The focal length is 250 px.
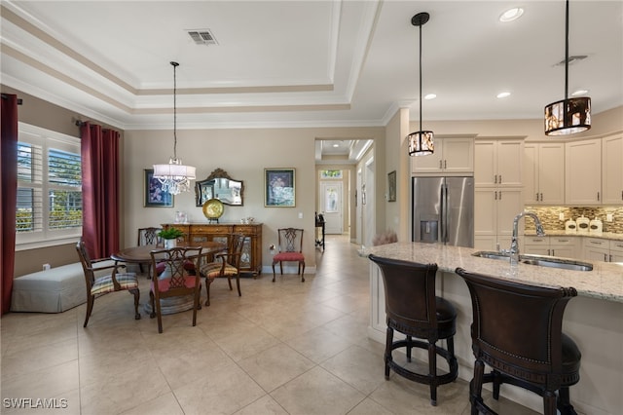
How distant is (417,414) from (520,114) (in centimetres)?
495

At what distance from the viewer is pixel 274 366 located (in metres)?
2.14

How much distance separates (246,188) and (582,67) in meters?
5.06

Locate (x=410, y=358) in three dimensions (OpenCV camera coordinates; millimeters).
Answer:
(880, 1339, 2258)

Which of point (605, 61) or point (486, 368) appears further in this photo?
point (605, 61)

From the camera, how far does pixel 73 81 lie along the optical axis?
11.5ft

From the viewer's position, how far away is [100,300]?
143 inches

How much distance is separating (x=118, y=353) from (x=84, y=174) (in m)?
3.26

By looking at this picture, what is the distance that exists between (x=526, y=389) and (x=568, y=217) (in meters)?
4.31

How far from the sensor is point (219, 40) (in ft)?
10.0

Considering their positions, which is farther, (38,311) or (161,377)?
(38,311)

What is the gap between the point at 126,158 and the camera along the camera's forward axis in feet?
16.8

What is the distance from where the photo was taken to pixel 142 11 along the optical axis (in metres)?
2.58

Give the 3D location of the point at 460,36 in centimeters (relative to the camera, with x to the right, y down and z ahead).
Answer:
(140, -160, 237)

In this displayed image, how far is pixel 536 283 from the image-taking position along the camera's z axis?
4.48 ft

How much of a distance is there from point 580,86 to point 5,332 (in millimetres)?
7438

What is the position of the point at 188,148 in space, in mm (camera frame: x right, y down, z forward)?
(-2462, -1178, 5070)

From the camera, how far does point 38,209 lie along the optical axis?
3613mm

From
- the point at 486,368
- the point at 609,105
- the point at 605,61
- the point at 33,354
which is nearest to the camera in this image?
the point at 486,368

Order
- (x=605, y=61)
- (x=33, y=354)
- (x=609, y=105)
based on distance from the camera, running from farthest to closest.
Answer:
1. (x=609, y=105)
2. (x=605, y=61)
3. (x=33, y=354)

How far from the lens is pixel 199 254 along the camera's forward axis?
9.43ft

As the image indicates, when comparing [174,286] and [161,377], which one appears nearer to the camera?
[161,377]

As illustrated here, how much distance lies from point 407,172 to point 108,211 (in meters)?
5.17
